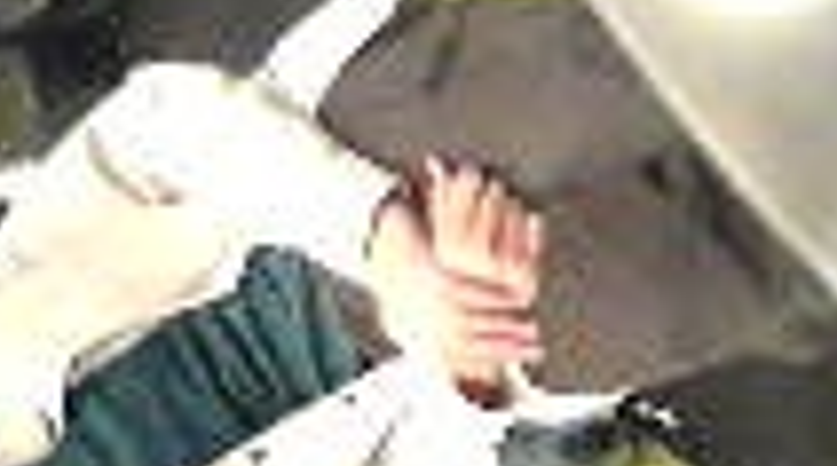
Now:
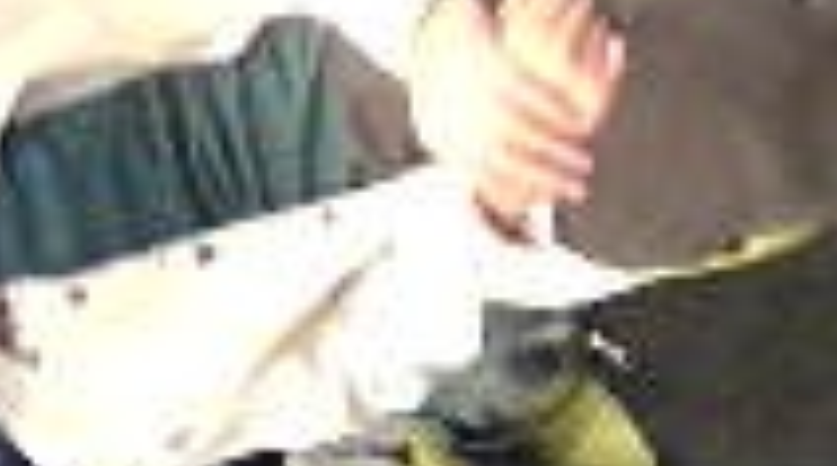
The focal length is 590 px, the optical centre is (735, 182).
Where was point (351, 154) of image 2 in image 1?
[352, 345]
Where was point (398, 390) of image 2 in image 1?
out of view
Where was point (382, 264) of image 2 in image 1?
[405, 426]
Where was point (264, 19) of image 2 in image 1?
[250, 249]
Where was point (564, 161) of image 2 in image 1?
[512, 334]
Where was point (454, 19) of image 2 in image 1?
[393, 231]
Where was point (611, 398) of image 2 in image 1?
[673, 456]
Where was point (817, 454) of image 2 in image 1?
out of view
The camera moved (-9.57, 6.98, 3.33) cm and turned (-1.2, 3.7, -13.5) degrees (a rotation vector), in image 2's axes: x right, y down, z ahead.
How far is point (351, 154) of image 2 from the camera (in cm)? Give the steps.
Same point in image 1: (352, 345)
Lens distortion: too large to triangulate
Depth by eye ≈ 40.7 cm
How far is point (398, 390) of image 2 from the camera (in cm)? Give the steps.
Same point in image 1: out of view, so can't triangulate
Depth by eye ≈ 45.3 cm
